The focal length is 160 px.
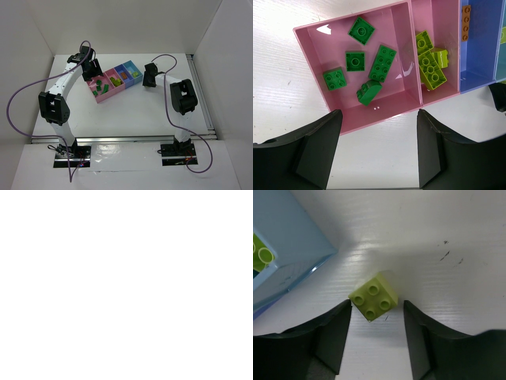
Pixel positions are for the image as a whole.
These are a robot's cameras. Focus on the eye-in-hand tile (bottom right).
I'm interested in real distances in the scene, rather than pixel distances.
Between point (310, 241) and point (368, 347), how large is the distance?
12.2 centimetres

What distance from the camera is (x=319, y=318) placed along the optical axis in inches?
3.81

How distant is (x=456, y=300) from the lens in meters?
0.144

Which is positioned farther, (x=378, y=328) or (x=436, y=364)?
(x=378, y=328)

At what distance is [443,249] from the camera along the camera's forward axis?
0.435 ft

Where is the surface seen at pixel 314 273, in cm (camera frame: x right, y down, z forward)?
(-6.8, -1.0, 15.3)

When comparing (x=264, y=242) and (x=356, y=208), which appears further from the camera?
(x=356, y=208)

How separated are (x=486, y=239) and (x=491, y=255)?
14 mm

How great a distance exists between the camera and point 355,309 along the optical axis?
159mm

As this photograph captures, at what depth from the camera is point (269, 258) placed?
126 mm

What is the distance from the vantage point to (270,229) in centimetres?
8.1

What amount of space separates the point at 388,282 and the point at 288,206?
99 millimetres

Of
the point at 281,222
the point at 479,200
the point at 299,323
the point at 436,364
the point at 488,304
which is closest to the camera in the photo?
the point at 436,364

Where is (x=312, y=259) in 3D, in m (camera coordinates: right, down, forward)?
(-0.049, -0.017, 0.107)

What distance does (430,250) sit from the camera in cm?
13.4

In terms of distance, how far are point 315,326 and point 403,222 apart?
10.3 cm

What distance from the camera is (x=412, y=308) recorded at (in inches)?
4.69

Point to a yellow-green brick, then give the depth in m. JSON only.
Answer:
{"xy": [261, 253], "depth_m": 0.123}
